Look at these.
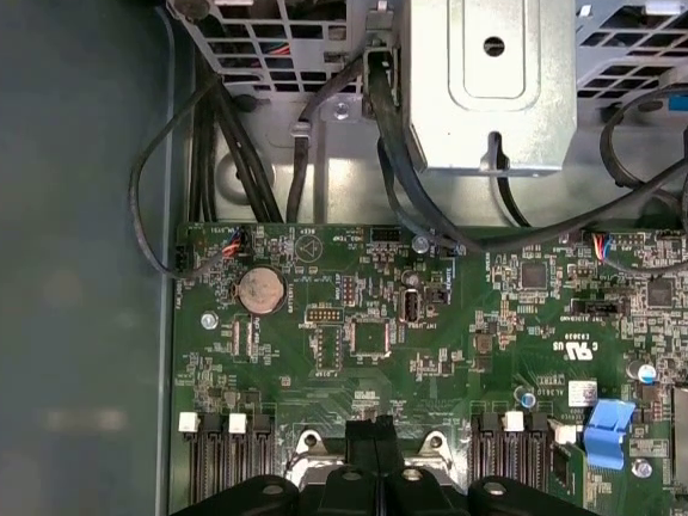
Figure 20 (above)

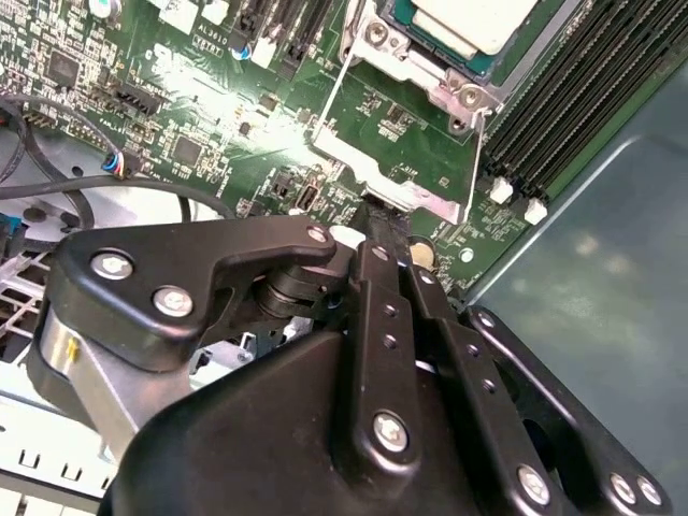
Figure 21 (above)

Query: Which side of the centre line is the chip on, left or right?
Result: left
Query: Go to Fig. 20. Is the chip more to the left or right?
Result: right
